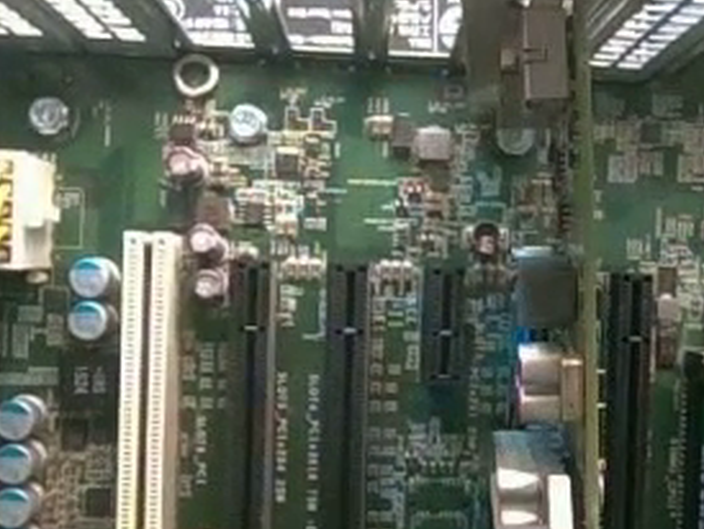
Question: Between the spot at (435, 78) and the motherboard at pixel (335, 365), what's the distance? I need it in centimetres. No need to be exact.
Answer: 7 cm

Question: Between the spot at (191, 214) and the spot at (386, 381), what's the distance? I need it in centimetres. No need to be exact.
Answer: 6 cm

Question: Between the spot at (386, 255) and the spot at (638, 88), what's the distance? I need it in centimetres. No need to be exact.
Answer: 7 cm

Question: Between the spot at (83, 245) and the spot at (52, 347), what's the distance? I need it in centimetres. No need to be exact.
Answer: 2 cm

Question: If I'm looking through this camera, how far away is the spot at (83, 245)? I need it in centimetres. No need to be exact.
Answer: 23 cm

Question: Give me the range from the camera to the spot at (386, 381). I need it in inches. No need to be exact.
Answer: 9 in

